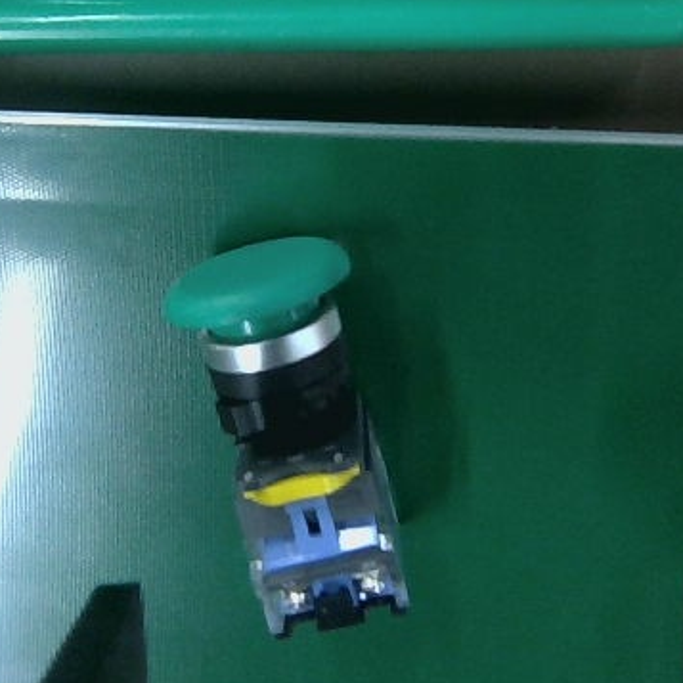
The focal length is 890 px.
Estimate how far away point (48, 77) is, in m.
0.25
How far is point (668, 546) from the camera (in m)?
0.21
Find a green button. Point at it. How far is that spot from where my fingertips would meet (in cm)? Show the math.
Where the fingertips would meet: pixel (408, 598), depth ≈ 16.0 cm
Green button: pixel (255, 291), depth ≈ 17.5 cm
Ahead = object depth - fingertip depth = 17.5 - 16.0 = 1.5 cm
Right of the fingertips ≈ -2.9 cm
Down from the fingertips ≈ -5.5 cm
Distance = √(ahead² + right² + down²) = √(1.5² + (-2.9)² + (-5.5)²) = 6.4 cm
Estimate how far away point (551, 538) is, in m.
0.21
